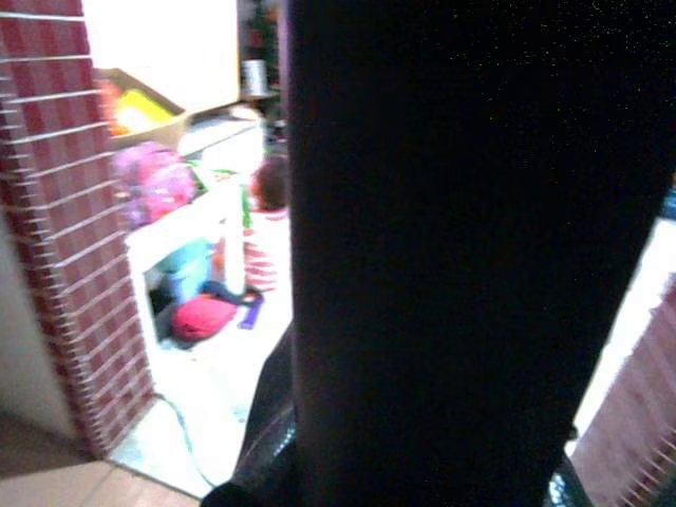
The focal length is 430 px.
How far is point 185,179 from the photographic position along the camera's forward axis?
103.4cm

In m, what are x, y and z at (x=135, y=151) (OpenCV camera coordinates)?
(-0.442, -0.214, 0.936)

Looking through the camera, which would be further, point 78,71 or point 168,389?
point 168,389

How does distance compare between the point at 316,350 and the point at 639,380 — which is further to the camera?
the point at 639,380

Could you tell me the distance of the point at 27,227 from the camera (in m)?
0.621

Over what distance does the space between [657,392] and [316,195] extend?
2.222ft

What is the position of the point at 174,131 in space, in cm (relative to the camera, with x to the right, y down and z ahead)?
(-42.6, -30.9, 112.1)

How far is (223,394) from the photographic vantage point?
1.044 metres

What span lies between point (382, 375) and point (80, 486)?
40.00 inches

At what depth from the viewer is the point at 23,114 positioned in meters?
0.568

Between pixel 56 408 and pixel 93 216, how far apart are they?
16.62 inches

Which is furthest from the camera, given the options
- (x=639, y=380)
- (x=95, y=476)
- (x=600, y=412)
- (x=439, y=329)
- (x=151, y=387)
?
(x=151, y=387)

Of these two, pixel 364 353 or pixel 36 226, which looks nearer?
pixel 364 353

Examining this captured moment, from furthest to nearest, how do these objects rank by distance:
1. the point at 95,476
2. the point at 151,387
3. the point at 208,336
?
the point at 208,336
the point at 151,387
the point at 95,476

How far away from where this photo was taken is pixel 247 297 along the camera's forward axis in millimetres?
1356

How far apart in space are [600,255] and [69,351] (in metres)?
0.861

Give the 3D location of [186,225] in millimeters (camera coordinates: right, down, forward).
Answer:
(-364, -57, 1032)

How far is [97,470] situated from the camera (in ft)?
2.828

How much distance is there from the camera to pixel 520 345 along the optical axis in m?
0.064

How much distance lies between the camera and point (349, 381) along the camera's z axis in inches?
2.78

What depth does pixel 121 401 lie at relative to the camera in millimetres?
889

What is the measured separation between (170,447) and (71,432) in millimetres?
197
